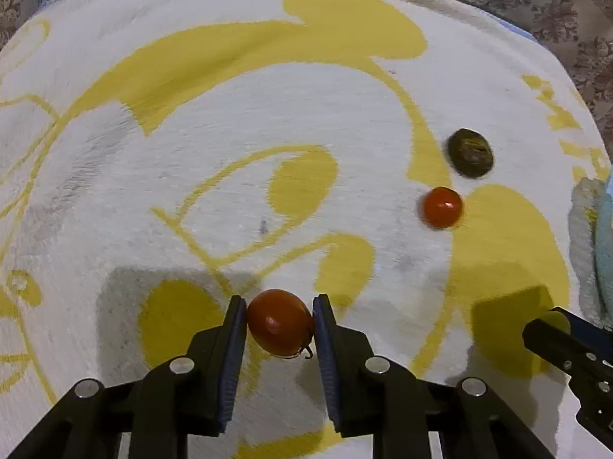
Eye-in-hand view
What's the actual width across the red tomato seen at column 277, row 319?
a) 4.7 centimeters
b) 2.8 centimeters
b
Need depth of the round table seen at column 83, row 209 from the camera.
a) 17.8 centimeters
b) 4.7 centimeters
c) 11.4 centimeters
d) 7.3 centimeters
a
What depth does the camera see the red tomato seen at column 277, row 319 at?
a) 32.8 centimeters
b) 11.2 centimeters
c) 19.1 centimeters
b
